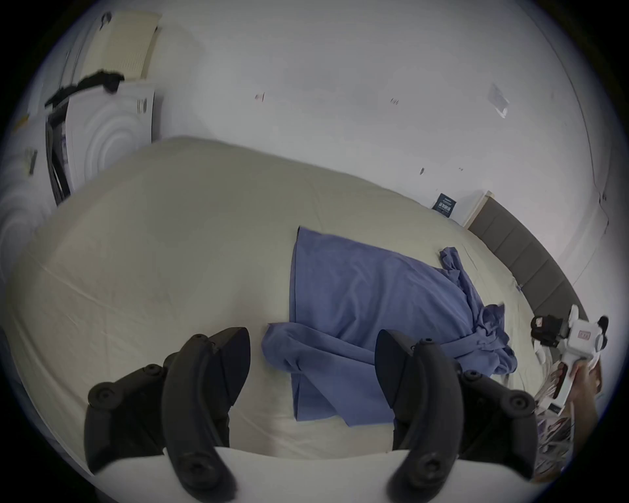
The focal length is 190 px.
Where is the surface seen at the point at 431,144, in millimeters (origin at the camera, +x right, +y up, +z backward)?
(667, 614, -810)

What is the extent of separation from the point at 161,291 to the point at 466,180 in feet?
5.053

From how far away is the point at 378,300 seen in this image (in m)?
0.296

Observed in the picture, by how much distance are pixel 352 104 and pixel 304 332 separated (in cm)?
97.7

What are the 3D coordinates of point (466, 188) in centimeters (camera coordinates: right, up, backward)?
(105.9, 44.5, -96.1)

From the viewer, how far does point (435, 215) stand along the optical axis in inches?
35.32

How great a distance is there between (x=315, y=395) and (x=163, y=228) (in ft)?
1.191

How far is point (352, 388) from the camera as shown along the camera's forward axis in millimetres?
170

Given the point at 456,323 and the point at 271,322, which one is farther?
the point at 456,323

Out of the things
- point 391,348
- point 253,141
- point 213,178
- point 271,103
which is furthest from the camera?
point 253,141

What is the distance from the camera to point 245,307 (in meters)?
0.229

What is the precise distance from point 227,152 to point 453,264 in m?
0.927

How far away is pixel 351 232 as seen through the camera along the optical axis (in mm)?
447

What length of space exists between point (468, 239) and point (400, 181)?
534 mm

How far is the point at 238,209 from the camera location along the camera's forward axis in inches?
14.77

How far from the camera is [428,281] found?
379 millimetres

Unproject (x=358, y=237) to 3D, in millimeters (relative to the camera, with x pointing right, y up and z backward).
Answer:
(103, 35, -435)

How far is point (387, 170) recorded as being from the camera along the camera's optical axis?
3.072 feet

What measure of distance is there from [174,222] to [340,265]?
330mm

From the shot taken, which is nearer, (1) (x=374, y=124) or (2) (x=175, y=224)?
(2) (x=175, y=224)

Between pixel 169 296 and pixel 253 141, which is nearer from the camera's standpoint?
pixel 169 296

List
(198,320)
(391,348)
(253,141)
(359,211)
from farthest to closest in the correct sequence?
(253,141) → (359,211) → (198,320) → (391,348)

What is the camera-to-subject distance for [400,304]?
11.93 inches
